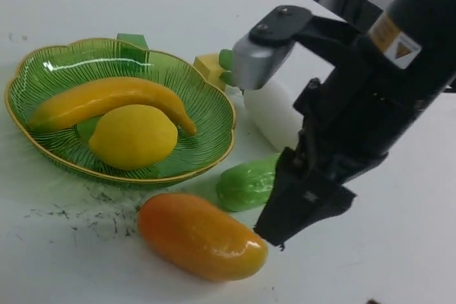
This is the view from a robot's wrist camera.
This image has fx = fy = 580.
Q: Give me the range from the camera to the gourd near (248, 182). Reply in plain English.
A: The depth of the gourd near (248, 182) is 584 millimetres.
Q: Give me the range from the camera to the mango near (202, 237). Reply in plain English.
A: The depth of the mango near (202, 237) is 497 millimetres.
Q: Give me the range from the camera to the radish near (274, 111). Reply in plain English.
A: The depth of the radish near (274, 111) is 670 millimetres.
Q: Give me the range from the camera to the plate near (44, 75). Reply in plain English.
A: The depth of the plate near (44, 75) is 662 millimetres.
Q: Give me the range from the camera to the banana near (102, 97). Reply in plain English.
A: The depth of the banana near (102, 97) is 628 millimetres.
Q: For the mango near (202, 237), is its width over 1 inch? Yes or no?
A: Yes.
